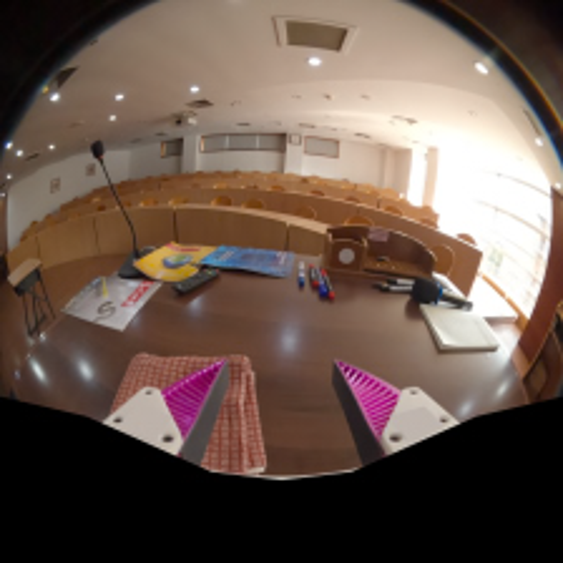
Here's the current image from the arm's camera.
A string stretched from the spot at pixel (358, 162) to the spot at pixel (428, 375) would measure 763 centimetres.
From where the picture was taken, the spot at pixel (390, 240) is about 73 centimetres away.
In this photo, of the spot at pixel (428, 375) and the spot at pixel (214, 305), the one closer to the camera is the spot at pixel (428, 375).
